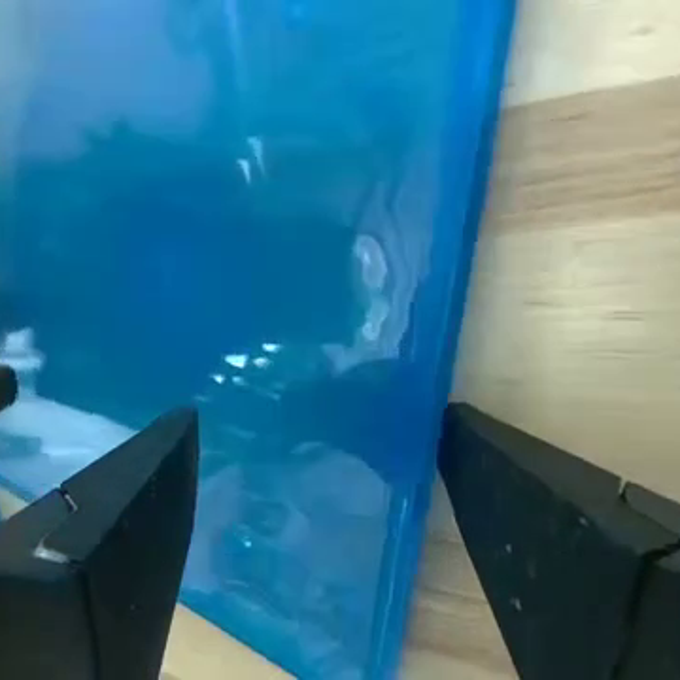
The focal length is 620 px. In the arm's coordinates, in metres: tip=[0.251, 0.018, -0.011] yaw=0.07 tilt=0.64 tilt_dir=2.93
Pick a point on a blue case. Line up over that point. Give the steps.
Blue case: at (237, 144)
Going straight down, the gripper lands at: (365, 431)
Error right in the picture ≈ -0.031 m
Error up in the picture ≈ 0.055 m
Picture right, in the arm's axes = (cos(yaw), sin(yaw)) = (cos(0.07), sin(0.07)) = (0.998, 0.070)
Picture up, in the arm's axes = (-sin(yaw), cos(yaw)) = (-0.070, 0.998)
Move = error right × picture right + error up × picture up = -0.031 × (0.998, 0.070) + 0.055 × (-0.070, 0.998) = (-0.035, 0.053) m
Goal = tip + move = (0.251, 0.018) + (-0.035, 0.053) = (0.216, 0.071) m
Length of the move = √((-0.035)² + 0.053²) = 0.064 m
Lined up before the move (within 0.02 m)? 0.064 ≥ 0.02, so no
